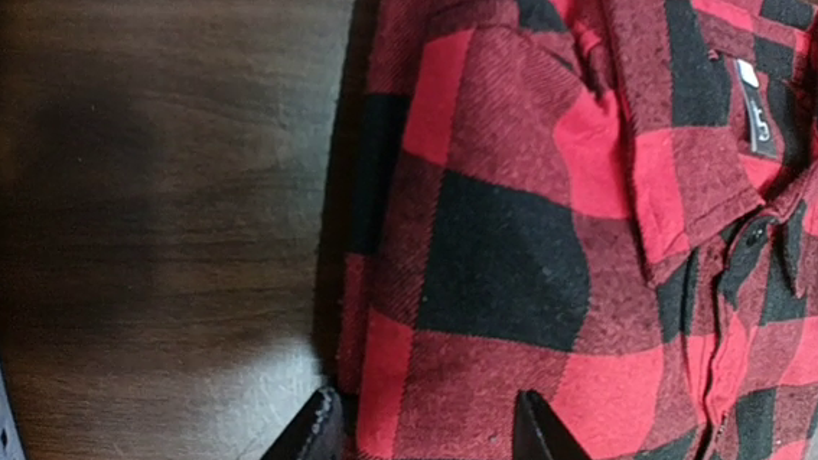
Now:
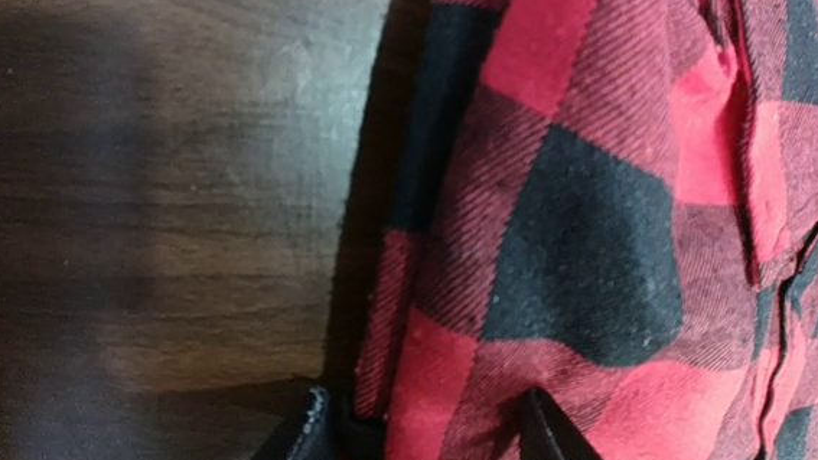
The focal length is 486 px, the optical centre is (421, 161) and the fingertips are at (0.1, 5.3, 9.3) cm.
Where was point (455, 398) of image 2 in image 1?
[403, 372]
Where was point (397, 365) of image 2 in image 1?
[364, 351]
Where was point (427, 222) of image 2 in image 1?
[376, 247]
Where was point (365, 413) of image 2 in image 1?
[344, 389]
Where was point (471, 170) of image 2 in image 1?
[401, 209]
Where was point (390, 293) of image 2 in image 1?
[353, 298]
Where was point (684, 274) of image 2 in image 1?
[591, 266]
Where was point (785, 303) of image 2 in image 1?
[718, 296]
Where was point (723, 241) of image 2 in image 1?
[618, 245]
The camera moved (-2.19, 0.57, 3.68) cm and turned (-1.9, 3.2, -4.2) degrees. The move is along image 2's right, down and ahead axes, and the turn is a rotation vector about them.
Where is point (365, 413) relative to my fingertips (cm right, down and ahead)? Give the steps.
Same point in image 1: (344, 389)
Lens distortion: too large to triangulate
Estimated depth: about 8.6 cm
Right of the camera: about -1.1 cm
Down from the camera: about 4.9 cm
Offset = (right, down, depth) - fingertips = (-1.1, 4.9, 8.6) - (0.1, 5.3, 9.3) = (-1.2, -0.4, -0.7) cm
Between the fingers? yes
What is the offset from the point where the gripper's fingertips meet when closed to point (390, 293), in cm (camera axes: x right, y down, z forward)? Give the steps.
Same point in image 1: (353, 298)
Lens distortion: small
With the camera's turn undone = (353, 298) rotated by (1.9, -3.2, 4.2) degrees = (316, 276)
Parallax in x = 316 - 390 = -74 px
Pixels from centre = 316 - 421 = -105 px
Depth = (focal length * move right - pixels from centre * move ahead) / parallax = (486 * (-2.19) - (-105) * 3.68) / (-74) = (-1064.34 - (-386.4)) / (-74) = -677.94 / (-74) = 9.2 cm
Right of the camera = (x - centre x) * depth / focal length = (390 - 421) * 9.2 / 486 = -0.6 cm
Down from the camera = (y - centre y) * depth / focal length = (293 - 161) * 9.2 / 486 = 2.5 cm
Offset = (right, down, depth) - fingertips = (-0.6, 2.5, 9.2) - (0.1, 5.3, 9.3) = (-0.7, -2.8, -0.1) cm
Between the fingers? no
